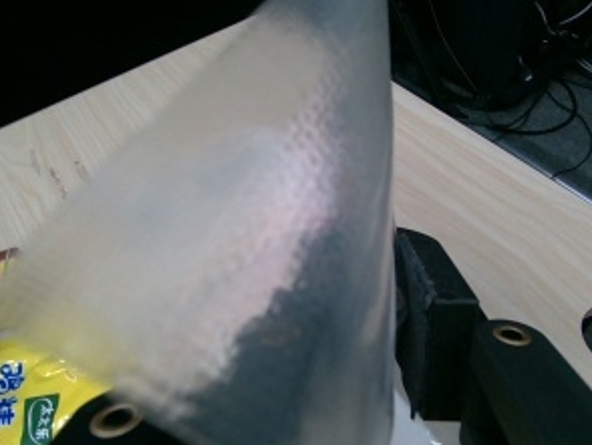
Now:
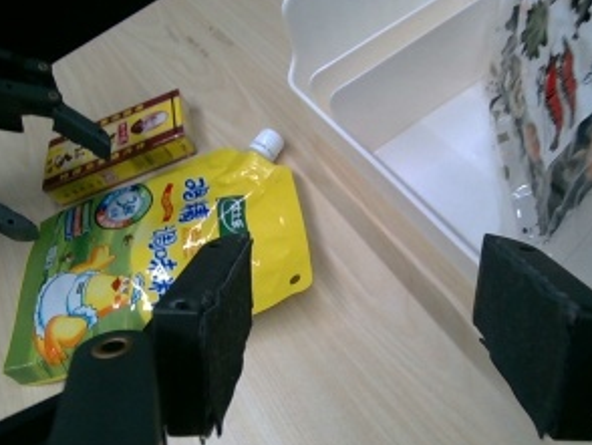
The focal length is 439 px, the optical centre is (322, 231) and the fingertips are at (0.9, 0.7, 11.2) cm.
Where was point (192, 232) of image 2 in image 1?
out of view
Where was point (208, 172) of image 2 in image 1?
[28, 357]
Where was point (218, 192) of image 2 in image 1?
[32, 388]
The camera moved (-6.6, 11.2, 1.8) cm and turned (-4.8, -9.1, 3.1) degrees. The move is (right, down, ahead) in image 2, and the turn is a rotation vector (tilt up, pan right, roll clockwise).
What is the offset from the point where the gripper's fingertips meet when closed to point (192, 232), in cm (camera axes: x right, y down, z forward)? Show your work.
Same point in image 1: out of view, so can't triangulate
Depth ≈ 28.0 cm
Right of the camera = (x − centre x) × depth ÷ focal length = (192 − 322) × 28.0 ÷ 439 = -8.3 cm
Down from the camera = (y − centre y) × depth ÷ focal length = (232 − 231) × 28.0 ÷ 439 = 0.1 cm
From the fingertips = (right, down, depth) − fingertips = (-8.3, 0.1, 28.0) − (0.9, 0.7, 11.2) = (-9.2, -0.6, 16.8) cm
Is that point where the fingertips would close? no
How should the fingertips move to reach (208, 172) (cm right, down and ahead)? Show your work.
Same point in image 1: (28, 357)
Lens distortion: small
Corrected for the turn = (28, 357) rotated by (4.8, 9.1, -3.1) degrees = (130, 321)
Disparity in y = 321 − 172 = 149 px
Pixels from centre = 321 − 231 = 90 px
Depth = (focal length × move down − pixels from centre × move ahead) ÷ disparity = (439 × 11.2 − 90 × 1.8) ÷ 149 = (4916.8 − 162) ÷ 149 = 4754.8 ÷ 149 = 31.9 cm
Right of the camera = (x − centre x) × depth ÷ focal length = (208 − 322) × 31.9 ÷ 439 = -8.3 cm
Down from the camera = (y − centre y) × depth ÷ focal length = (172 − 231) × 31.9 ÷ 439 = -4.3 cm
From the fingertips = (right, down, depth) − fingertips = (-8.3, -4.3, 31.9) − (0.9, 0.7, 11.2) = (-9.2, -5.0, 20.7) cm
Is that point where the fingertips would close? no
